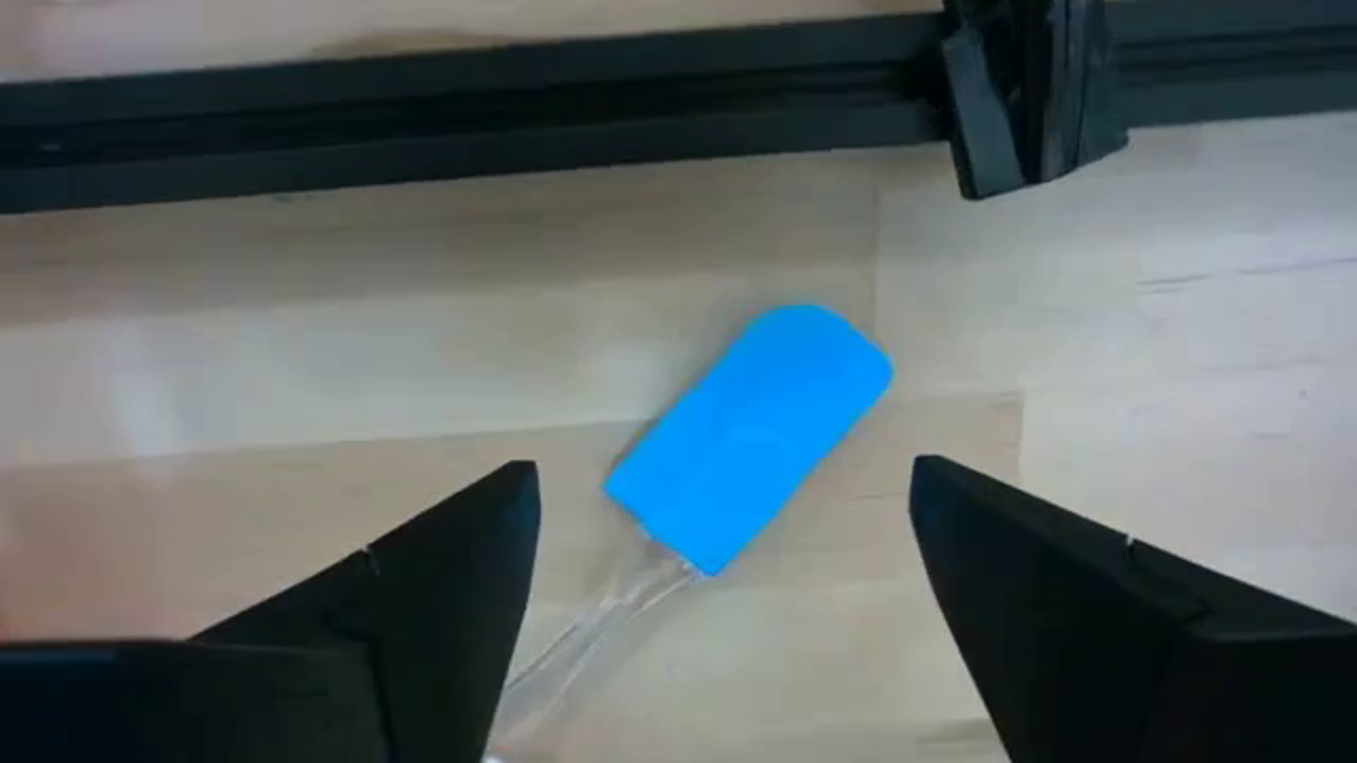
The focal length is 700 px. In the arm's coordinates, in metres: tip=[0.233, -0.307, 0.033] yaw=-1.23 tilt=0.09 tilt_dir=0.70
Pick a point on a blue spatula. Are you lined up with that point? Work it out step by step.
Blue spatula: at (747, 441)
Where the gripper would land: (732, 415)
Gap right in the image: about 0.003 m
Gap up in the image: about -0.006 m
Image right, in the arm's axes = (cos(yaw), sin(yaw)) = (cos(-1.23), sin(-1.23)) = (0.334, -0.942)
Image up, in the arm's axes = (-sin(yaw), cos(yaw)) = (0.942, 0.334)
Move = gap right * image right + gap up * image up = 0.003 * (0.334, -0.942) + (-0.006) * (0.942, 0.334) = (-0.005, -0.005) m
New position = tip + move = (0.233, -0.307) + (-0.005, -0.005) = (0.228, -0.312) m
Length of the move = sqrt((-0.005)^2 + (-0.005)^2) = 0.007 m
Lined up (within 0.02 m)? 0.007 < 0.02, so yes
